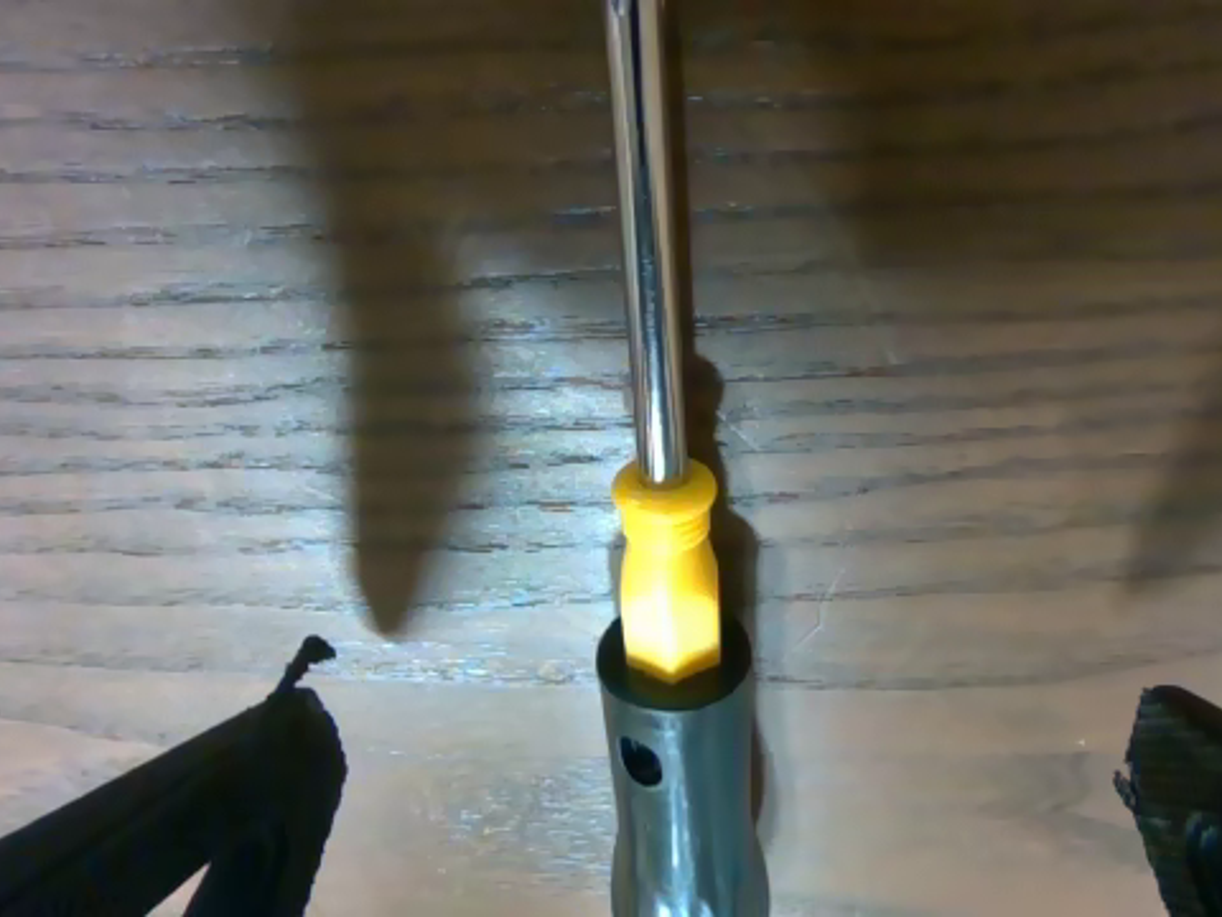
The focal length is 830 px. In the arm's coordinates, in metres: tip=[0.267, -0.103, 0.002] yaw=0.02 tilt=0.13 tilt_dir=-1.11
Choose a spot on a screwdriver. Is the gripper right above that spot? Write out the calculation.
Screwdriver: pixel (673, 650)
Going straight down, the gripper lands at: (723, 757)
Gap right in the image ≈ -0.005 m
Gap up in the image ≈ 0.015 m
Image right, in the arm's axes = (cos(yaw), sin(yaw)) = (cos(0.02), sin(0.02)) = (1.000, 0.020)
Image up, in the arm's axes = (-sin(yaw), cos(yaw)) = (-0.020, 1.000)
Move = gap right * image right + gap up * image up = -0.005 * (1.000, 0.020) + 0.015 * (-0.020, 1.000) = (-0.005, 0.015) m
Target = tip + move = (0.267, -0.103) + (-0.005, 0.015) = (0.262, -0.088) m
Length of the move = sqrt((-0.005)^2 + 0.015^2) = 0.016 m
Lined up (within 0.02 m)? 0.016 < 0.02, so yes
